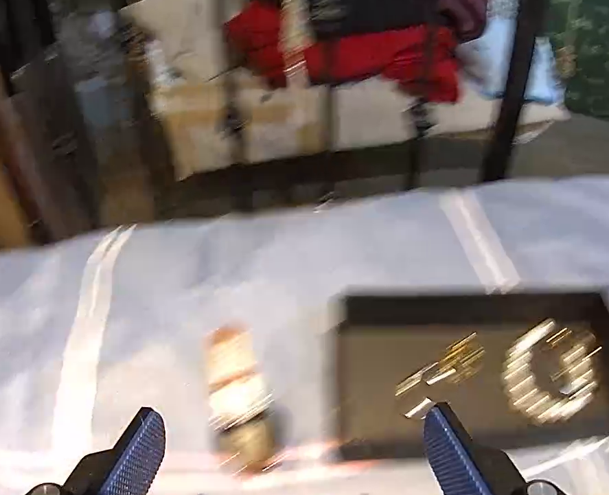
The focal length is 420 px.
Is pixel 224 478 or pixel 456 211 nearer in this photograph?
pixel 224 478

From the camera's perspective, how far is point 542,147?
4.886 ft

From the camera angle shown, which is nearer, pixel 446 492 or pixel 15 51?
pixel 446 492

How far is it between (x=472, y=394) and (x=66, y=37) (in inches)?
74.40

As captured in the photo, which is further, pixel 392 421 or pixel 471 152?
pixel 471 152

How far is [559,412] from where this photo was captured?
0.22 meters

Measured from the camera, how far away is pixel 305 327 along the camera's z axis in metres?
0.27

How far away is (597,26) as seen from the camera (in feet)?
4.80

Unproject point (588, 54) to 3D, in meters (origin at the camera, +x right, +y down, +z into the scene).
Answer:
(1.374, -0.992, 1.564)

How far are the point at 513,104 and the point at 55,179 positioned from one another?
1.04 m

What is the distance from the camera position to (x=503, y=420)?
220mm

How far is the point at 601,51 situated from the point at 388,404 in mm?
2219

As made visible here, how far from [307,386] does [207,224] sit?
180 millimetres

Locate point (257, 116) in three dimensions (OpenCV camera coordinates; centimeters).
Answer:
(-10.6, -30.2, 93.1)

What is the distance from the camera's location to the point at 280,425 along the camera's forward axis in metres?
0.23

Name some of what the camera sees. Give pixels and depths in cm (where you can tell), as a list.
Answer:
- pearl bracelet [548,377]
- black iron railing [520,40]: 40.5 cm
- gold watch [237,390]: 19.0 cm
- shallow black tray [366,315]: 25.9 cm

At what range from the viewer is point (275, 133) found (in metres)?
0.95

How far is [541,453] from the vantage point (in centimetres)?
20.1
